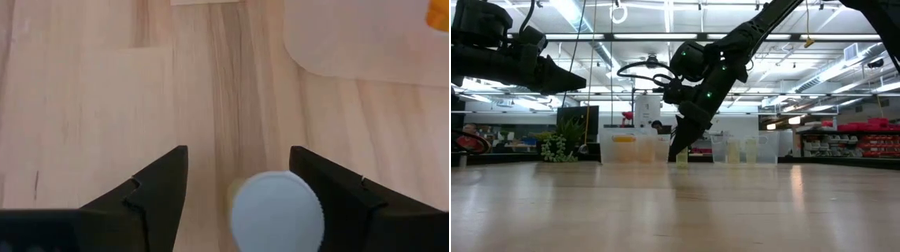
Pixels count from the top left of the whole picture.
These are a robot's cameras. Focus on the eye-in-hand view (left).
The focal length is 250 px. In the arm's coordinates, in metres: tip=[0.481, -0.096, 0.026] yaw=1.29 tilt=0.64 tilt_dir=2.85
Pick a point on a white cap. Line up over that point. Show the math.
White cap: pixel (274, 207)
Going straight down, the gripper lands at: (239, 157)
Gap right in the picture ≈ 0.003 m
Gap up in the picture ≈ -0.019 m
Picture right, in the arm's axes = (cos(yaw), sin(yaw)) = (cos(1.29), sin(1.29)) = (0.277, 0.961)
Picture up, in the arm's axes = (-sin(yaw), cos(yaw)) = (-0.961, 0.277)
Move = gap right * picture right + gap up * picture up = 0.003 * (0.277, 0.961) + (-0.019) * (-0.961, 0.277) = (0.019, -0.002) m
Goal = tip + move = (0.481, -0.096) + (0.019, -0.002) = (0.500, -0.098) m
Distance to move = sqrt(0.019^2 + (-0.002)^2) = 0.019 m
Lined up before moving (within 0.02 m)? 0.019 < 0.02, so yes
